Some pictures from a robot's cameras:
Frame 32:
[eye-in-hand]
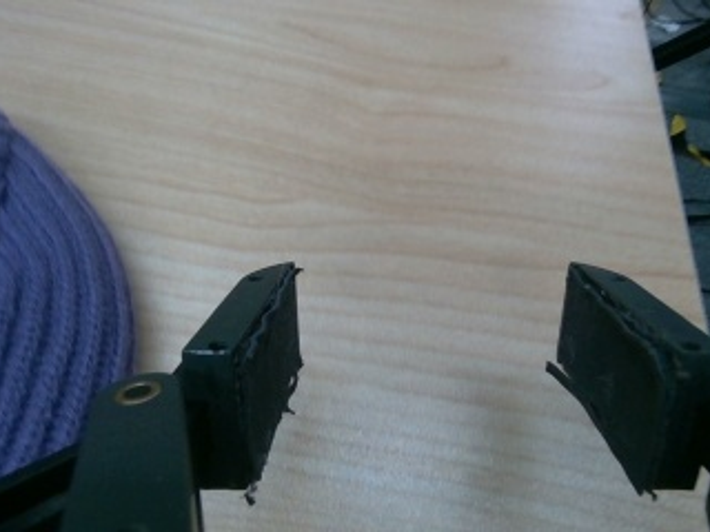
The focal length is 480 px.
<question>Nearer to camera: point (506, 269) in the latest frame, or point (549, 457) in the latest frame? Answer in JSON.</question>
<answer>{"value": "point (549, 457) in the latest frame"}</answer>
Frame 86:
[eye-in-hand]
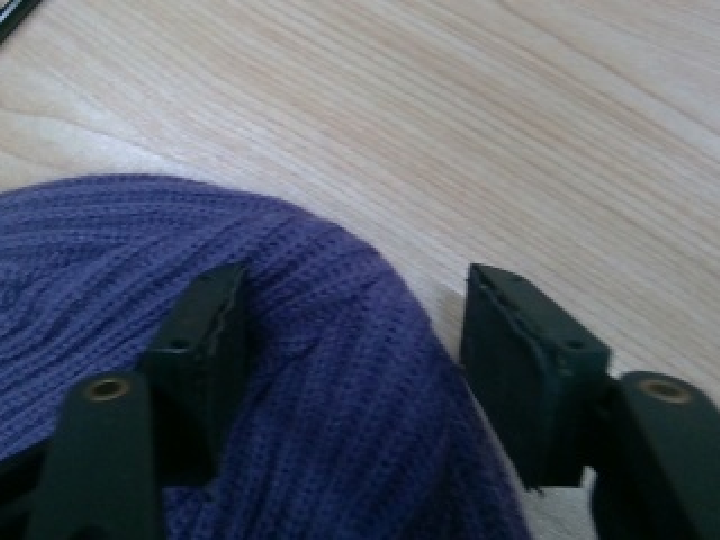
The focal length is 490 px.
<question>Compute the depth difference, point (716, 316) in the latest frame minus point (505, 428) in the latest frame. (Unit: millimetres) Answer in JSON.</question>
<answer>{"value_mm": 38}</answer>
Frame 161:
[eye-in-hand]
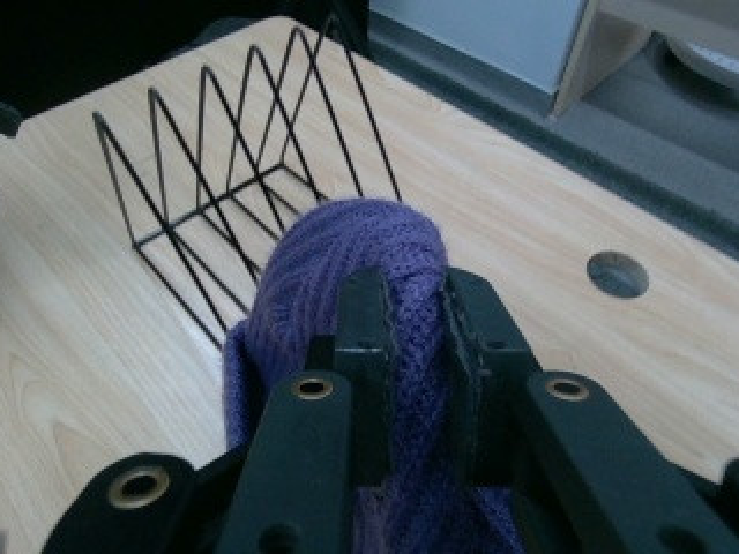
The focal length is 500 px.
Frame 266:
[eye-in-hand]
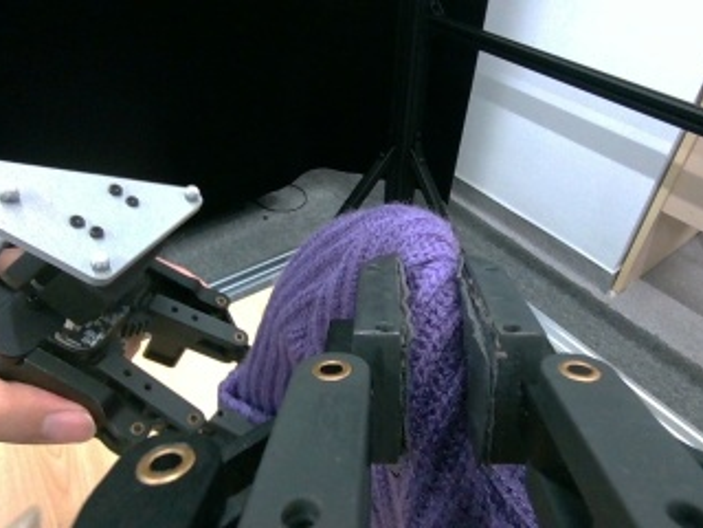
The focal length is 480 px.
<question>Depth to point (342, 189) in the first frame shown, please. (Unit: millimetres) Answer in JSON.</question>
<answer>{"value_mm": 161}</answer>
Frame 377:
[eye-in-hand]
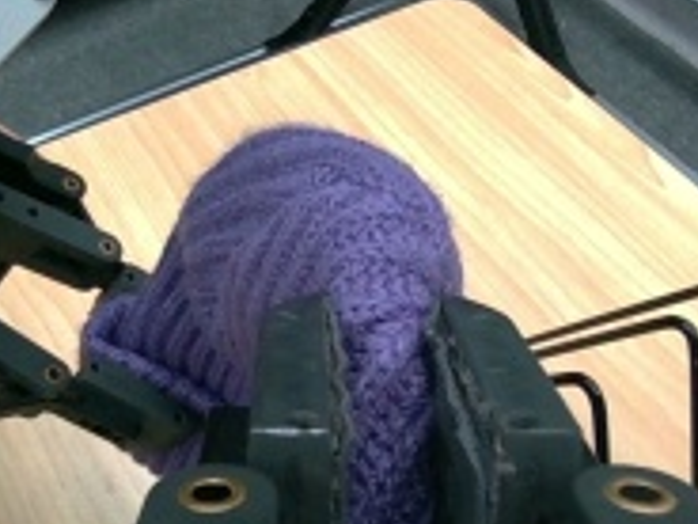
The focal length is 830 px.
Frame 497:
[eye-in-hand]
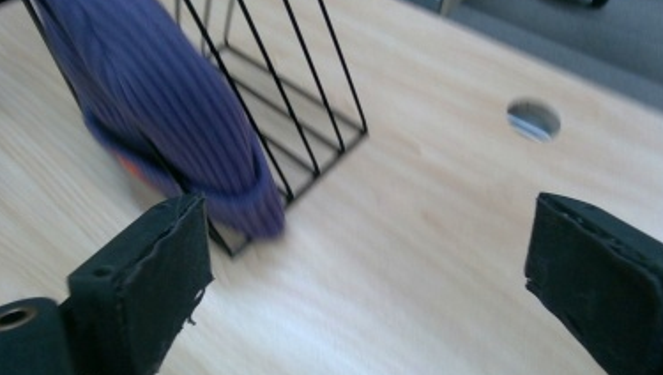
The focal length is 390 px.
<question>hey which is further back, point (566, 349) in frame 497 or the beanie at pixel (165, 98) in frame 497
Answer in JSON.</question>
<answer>{"value": "point (566, 349) in frame 497"}</answer>
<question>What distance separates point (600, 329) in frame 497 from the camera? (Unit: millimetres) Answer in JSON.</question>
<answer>{"value_mm": 73}</answer>
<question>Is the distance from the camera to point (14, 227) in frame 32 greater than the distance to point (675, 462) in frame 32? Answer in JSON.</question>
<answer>{"value": true}</answer>
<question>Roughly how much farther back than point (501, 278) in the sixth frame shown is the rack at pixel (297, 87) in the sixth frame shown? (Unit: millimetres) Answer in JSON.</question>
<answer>{"value_mm": 105}</answer>
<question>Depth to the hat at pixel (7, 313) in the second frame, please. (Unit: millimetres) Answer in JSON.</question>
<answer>{"value_mm": 95}</answer>
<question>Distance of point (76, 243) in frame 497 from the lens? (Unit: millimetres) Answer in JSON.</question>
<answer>{"value_mm": 281}</answer>
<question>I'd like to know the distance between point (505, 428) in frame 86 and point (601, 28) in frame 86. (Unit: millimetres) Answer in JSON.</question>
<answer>{"value_mm": 113}</answer>
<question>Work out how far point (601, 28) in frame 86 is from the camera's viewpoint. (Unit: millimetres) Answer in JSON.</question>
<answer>{"value_mm": 136}</answer>
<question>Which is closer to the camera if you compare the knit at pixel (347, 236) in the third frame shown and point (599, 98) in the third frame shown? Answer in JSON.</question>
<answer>{"value": "knit at pixel (347, 236) in the third frame shown"}</answer>
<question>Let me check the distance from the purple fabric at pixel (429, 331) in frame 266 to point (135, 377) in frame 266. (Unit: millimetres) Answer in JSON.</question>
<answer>{"value_mm": 160}</answer>
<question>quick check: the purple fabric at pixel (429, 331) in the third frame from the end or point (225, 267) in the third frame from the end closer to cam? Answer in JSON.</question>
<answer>{"value": "purple fabric at pixel (429, 331) in the third frame from the end"}</answer>
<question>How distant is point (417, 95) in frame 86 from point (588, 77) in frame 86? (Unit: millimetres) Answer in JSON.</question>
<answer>{"value_mm": 44}</answer>
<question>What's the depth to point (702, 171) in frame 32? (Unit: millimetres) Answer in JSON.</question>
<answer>{"value_mm": 1043}</answer>
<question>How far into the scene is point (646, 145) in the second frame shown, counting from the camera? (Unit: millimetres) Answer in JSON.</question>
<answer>{"value_mm": 128}</answer>
